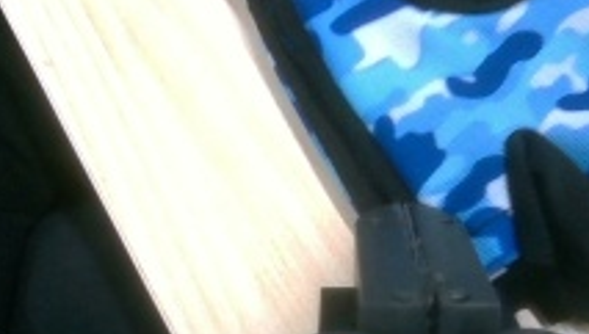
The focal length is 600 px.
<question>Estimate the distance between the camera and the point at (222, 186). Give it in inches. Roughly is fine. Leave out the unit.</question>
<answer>5</answer>
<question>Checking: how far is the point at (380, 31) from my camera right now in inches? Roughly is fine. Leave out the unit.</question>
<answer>5</answer>
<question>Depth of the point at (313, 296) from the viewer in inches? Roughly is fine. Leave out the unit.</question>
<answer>5</answer>
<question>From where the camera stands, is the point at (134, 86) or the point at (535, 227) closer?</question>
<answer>point at (535, 227)</answer>
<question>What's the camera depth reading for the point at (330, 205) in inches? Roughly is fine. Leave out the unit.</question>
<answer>5</answer>
